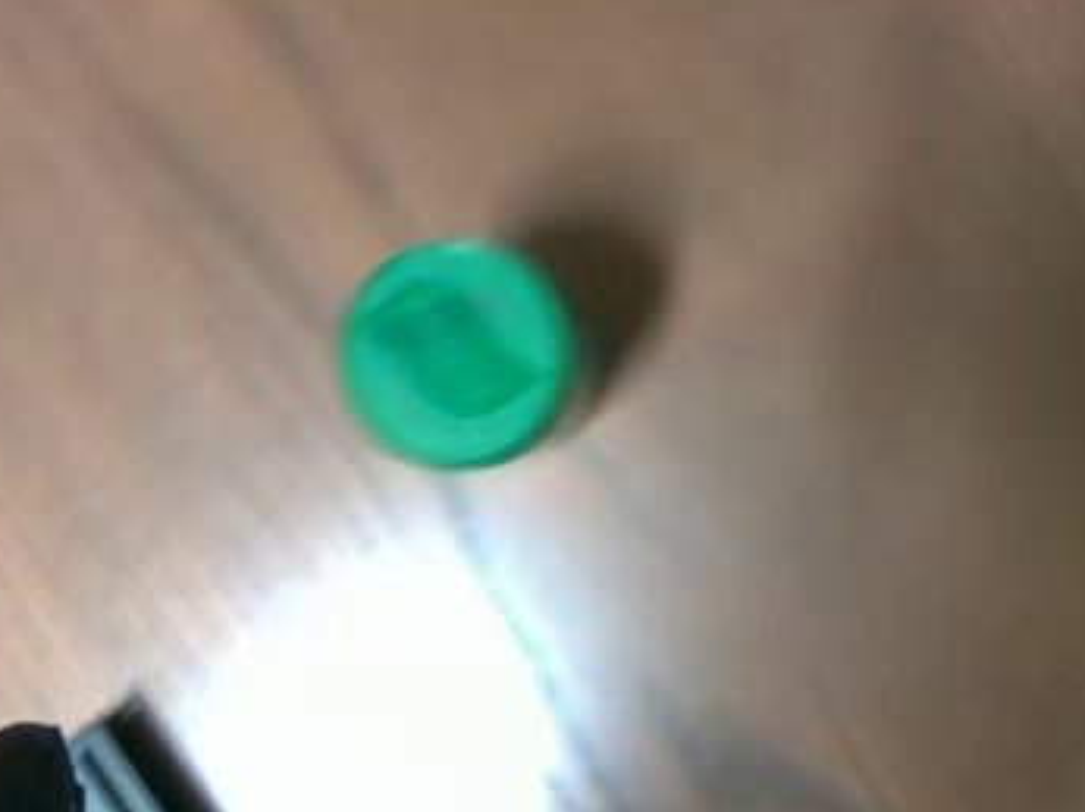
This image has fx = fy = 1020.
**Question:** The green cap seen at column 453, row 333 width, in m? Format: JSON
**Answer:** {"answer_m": 0.066}

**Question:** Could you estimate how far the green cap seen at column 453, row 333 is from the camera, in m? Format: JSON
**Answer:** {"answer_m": 0.287}

